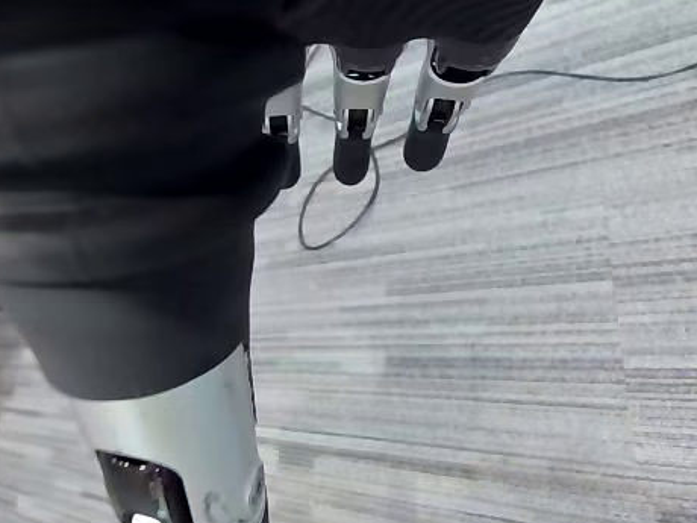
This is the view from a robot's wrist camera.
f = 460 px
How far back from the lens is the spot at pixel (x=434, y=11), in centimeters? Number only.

7.2

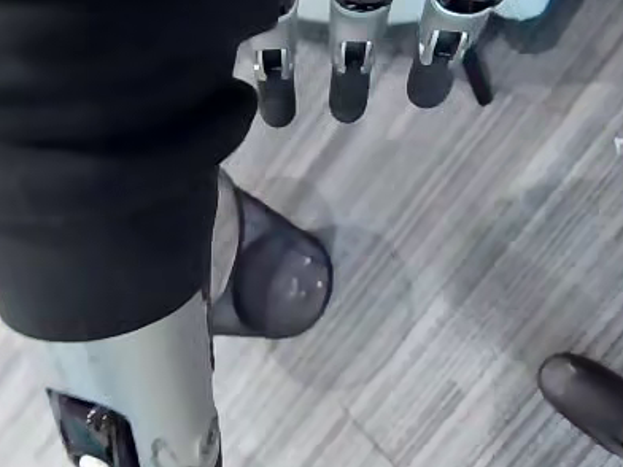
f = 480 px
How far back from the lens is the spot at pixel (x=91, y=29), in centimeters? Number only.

4.2

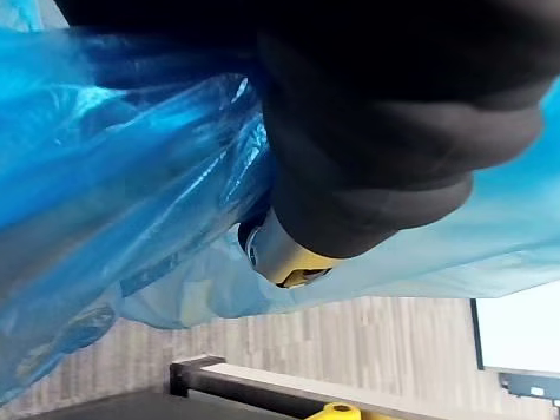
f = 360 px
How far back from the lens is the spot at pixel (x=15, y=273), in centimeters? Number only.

10.3

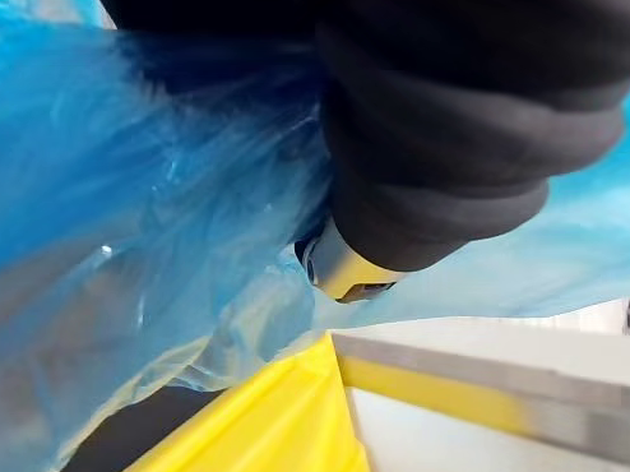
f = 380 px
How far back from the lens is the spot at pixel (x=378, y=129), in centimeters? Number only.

6.2

